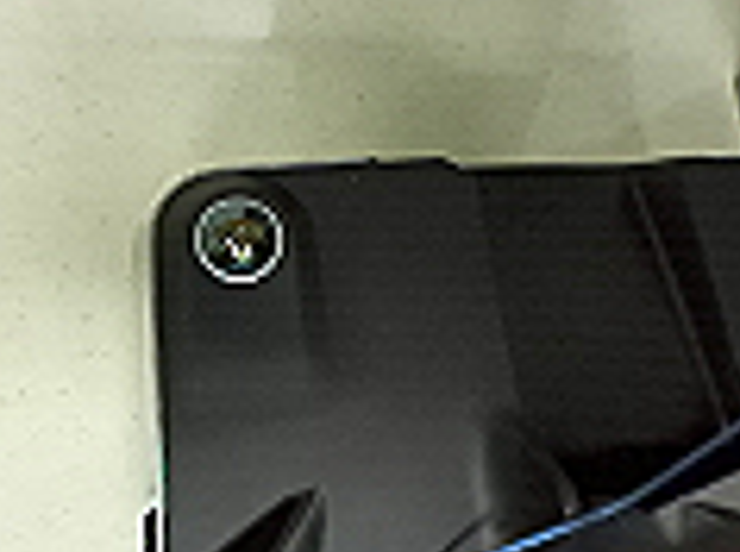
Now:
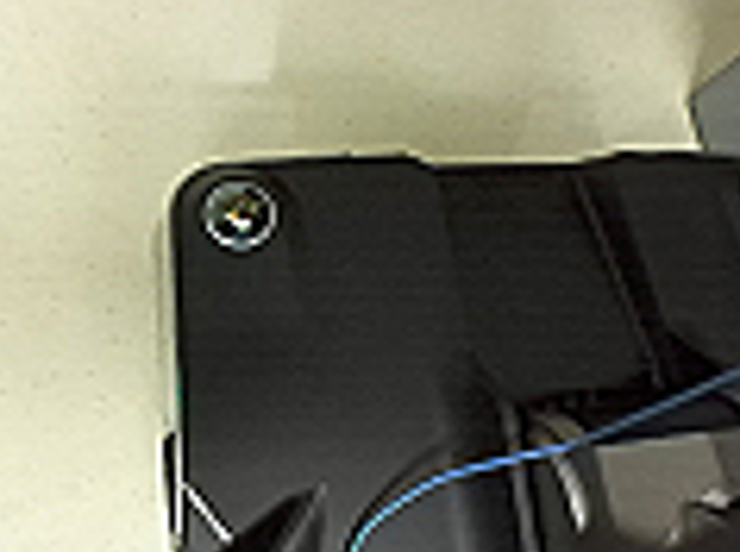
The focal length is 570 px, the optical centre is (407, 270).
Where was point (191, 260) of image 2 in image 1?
[176, 294]
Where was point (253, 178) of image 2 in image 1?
[257, 192]
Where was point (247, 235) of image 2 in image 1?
[248, 266]
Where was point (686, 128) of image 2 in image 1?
[735, 113]
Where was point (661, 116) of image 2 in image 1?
[708, 98]
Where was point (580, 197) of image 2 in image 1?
[638, 208]
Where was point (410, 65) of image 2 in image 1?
[431, 33]
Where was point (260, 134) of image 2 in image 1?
[259, 112]
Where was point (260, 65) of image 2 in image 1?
[260, 30]
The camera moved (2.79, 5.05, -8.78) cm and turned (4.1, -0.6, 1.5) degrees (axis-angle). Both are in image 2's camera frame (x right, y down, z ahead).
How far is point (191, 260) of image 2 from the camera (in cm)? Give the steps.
In image 1: (176, 294)
Lens distortion: small
Without the rotation = (176, 294) rotated by (-4.1, 0.6, -1.5) degrees = (183, 341)
Disparity in y = 341 - 260 = 81 px
Pixels from centre = 341 - 270 = 71 px
Depth = (focal length × move down - pixels from centre × move ahead) / disparity = (570 × 5.05 - 71 × (-8.78)) / 81 = (2878.5 - (-623.38)) / 81 = 3501.88 / 81 = 43.2 cm
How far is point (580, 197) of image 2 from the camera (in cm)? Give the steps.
In image 1: (638, 208)
Lens distortion: small
Without the rotation = (638, 208) rotated by (-4.1, 0.6, -1.5) degrees = (642, 243)
Disparity in x = 642 - 580 = 62 px
Pixels from centre = 642 - 407 = 235 px
Depth = (focal length × move right - pixels from centre × move ahead) / disparity = (570 × 2.79 - 235 × (-8.78)) / 62 = (1590.3 - (-2063.3)) / 62 = 3653.6 / 62 = 58.9 cm
